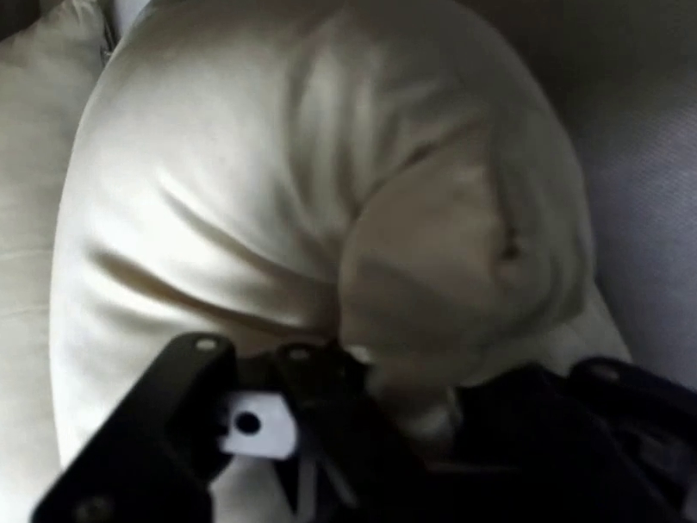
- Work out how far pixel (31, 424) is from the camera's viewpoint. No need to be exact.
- 33 cm
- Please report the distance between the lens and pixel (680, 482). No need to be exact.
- 11 cm
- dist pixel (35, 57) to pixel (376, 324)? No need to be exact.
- 32 cm
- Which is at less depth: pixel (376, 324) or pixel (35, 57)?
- Pixel (376, 324)
